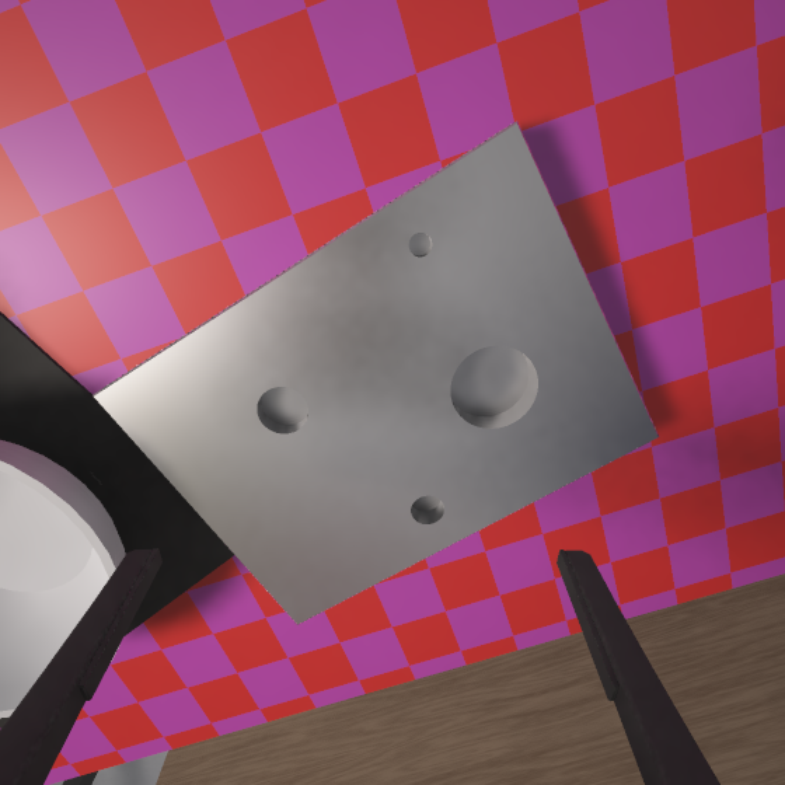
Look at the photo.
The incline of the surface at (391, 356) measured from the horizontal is 0°.
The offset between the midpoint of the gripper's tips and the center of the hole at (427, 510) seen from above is 29mm.
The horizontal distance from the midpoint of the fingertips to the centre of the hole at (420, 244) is 67mm.
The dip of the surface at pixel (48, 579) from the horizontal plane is 0°.
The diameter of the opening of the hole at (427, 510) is 11mm.
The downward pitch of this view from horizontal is 69°.
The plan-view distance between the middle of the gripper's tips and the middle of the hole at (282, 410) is 29mm.
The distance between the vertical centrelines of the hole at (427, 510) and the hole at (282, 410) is 58mm.
